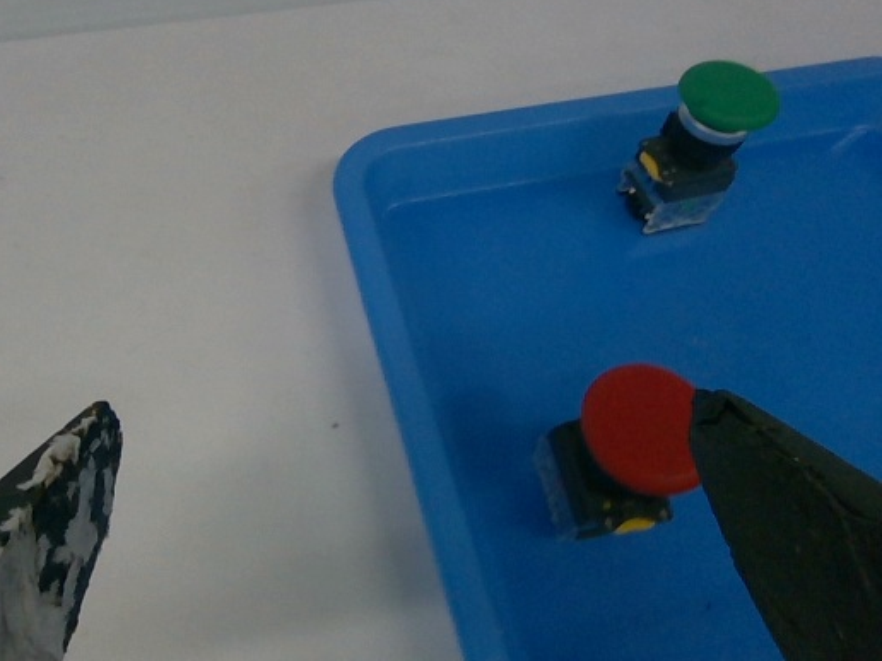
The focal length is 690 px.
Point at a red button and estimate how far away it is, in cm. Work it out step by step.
Pixel: (638, 431)
Edges: (635, 364), (640, 492)
Size in the image = √((640 − 635)² + (492 − 364)²) = 128 px
Real size ≈ 3.6 cm
Distance = focal length × real size ÷ size in the image = 690 × 3.6 ÷ 128 = 19.4 cm
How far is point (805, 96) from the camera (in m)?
0.343
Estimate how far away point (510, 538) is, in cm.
24.1
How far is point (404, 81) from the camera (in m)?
0.378
